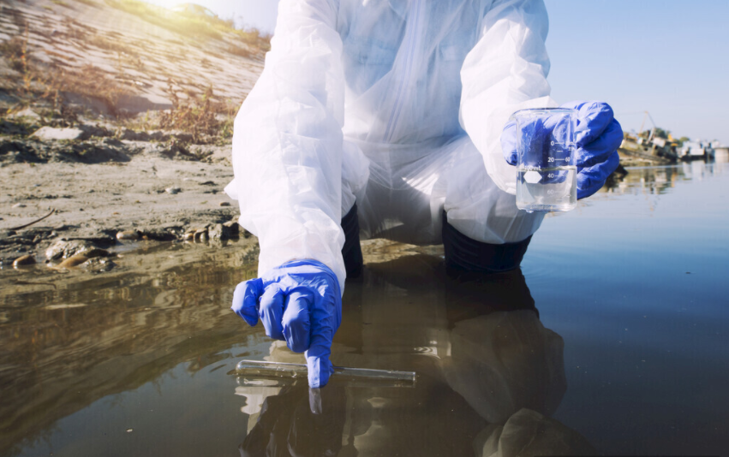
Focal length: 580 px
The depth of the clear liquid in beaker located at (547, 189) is 50.6 centimeters.
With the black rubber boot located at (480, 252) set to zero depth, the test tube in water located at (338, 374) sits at -30.4 centimeters.
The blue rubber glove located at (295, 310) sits 44.5 centimeters from the camera.
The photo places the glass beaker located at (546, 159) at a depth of 50.6 centimeters.
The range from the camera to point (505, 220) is 75.4 centimeters.
